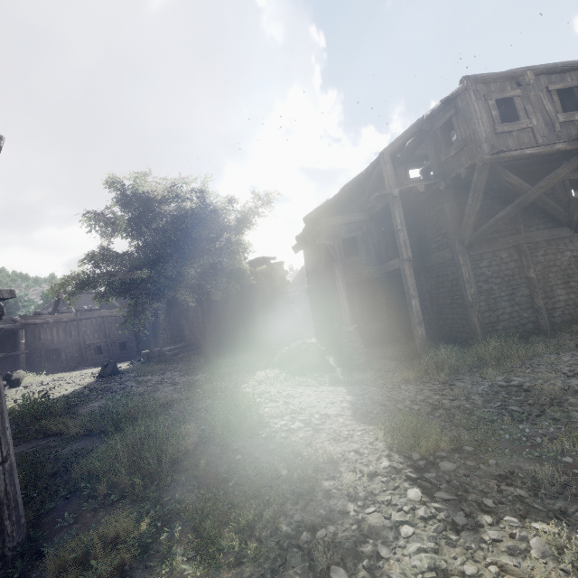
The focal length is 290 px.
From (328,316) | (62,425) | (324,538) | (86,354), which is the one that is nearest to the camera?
(324,538)

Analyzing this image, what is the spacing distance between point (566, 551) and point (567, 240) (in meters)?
13.4

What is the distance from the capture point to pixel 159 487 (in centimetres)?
471

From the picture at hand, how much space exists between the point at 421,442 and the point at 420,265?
10.7 m

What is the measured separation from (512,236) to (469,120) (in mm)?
4915

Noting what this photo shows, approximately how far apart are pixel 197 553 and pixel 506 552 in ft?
11.6

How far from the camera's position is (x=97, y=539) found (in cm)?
388

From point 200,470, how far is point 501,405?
6628 mm

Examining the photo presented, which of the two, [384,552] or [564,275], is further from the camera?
[564,275]

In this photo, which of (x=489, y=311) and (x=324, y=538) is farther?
(x=489, y=311)

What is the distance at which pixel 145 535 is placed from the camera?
402 cm

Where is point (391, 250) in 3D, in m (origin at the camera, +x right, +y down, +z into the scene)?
(4.96, -1.86, 13.98)

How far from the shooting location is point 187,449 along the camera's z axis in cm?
564

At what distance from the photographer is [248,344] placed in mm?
25797

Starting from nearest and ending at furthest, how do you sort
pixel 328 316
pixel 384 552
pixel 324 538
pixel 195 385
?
pixel 384 552 → pixel 324 538 → pixel 195 385 → pixel 328 316

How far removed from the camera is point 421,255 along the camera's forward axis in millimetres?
14133

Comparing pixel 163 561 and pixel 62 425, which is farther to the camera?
pixel 62 425

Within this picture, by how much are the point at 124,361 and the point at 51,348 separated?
6442 millimetres

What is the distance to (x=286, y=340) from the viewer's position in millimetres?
23953

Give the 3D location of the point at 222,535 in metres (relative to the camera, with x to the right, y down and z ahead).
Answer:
(-0.89, 3.30, 3.88)

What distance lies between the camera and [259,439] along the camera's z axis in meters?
5.89

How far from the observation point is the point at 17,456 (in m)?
6.43

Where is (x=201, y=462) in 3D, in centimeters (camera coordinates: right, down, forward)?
(-158, 315, 523)
